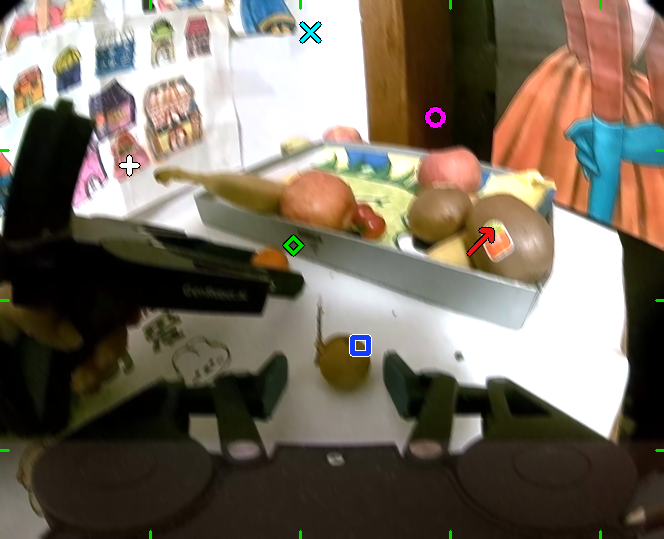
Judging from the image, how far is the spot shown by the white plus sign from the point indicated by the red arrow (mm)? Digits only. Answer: 377
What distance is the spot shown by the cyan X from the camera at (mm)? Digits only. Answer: 395
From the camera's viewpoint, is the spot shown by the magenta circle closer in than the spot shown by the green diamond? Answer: no
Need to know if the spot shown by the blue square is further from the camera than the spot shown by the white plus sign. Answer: no
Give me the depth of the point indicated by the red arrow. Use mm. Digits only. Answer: 161
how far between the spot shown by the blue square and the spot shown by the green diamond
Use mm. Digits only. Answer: 126
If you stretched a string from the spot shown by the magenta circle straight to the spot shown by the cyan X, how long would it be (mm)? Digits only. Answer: 291
